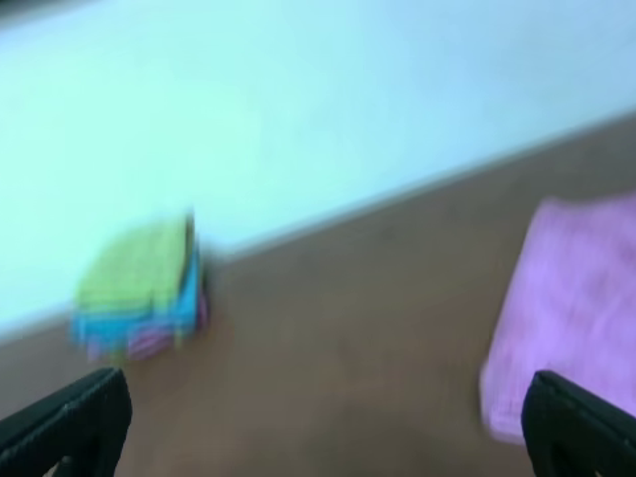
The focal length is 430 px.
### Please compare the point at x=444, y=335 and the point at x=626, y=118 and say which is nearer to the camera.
The point at x=444, y=335

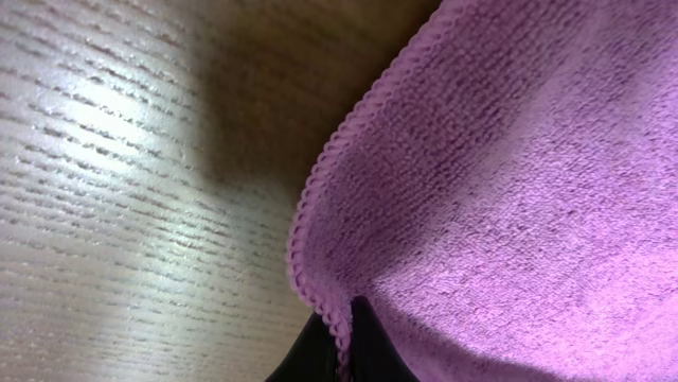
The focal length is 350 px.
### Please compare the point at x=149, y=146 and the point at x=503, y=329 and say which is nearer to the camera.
The point at x=149, y=146

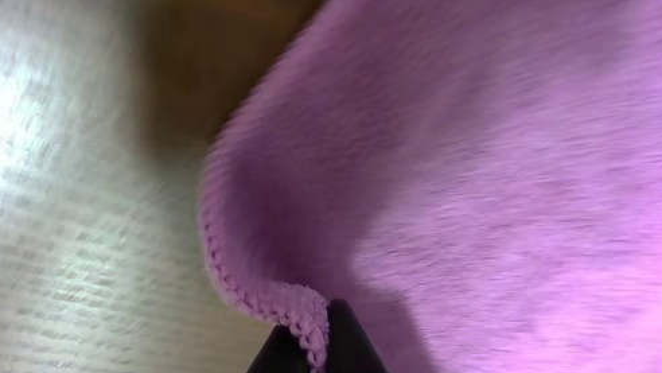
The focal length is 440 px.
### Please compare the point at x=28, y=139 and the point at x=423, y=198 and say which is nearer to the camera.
The point at x=28, y=139

